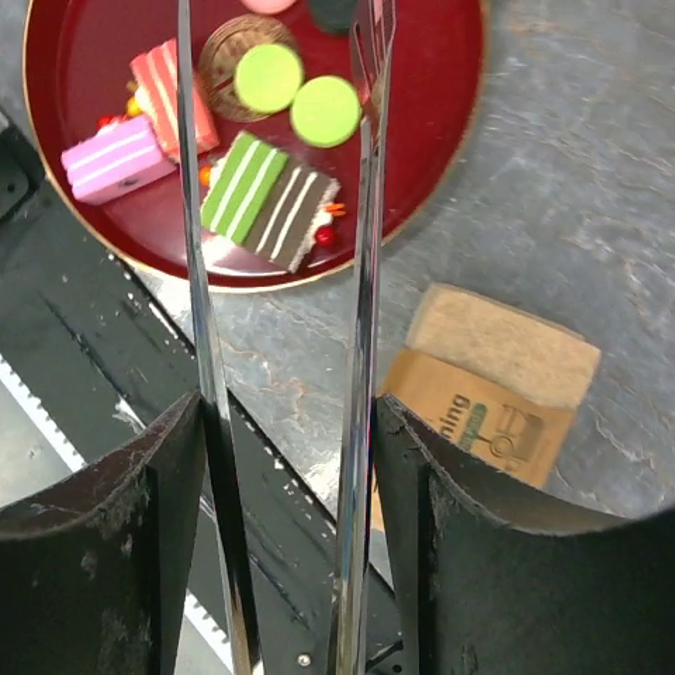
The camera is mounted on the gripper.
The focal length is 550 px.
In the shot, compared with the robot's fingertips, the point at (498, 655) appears lower.
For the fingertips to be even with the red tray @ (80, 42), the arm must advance 32.6 cm.
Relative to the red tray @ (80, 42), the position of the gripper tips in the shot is lower.
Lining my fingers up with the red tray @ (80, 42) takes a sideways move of 14.5 cm to the left.
